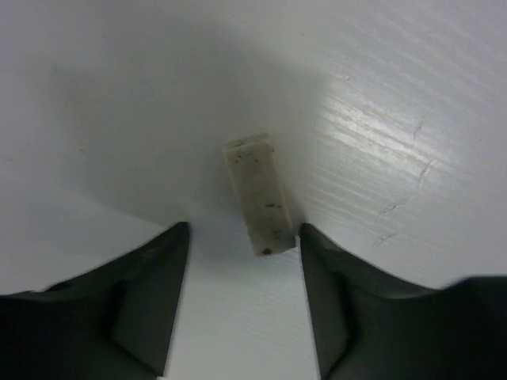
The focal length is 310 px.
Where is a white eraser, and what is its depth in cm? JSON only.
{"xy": [249, 156], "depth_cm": 12.4}
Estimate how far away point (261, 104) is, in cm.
12.5
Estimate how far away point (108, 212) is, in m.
0.147
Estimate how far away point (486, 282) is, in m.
0.036
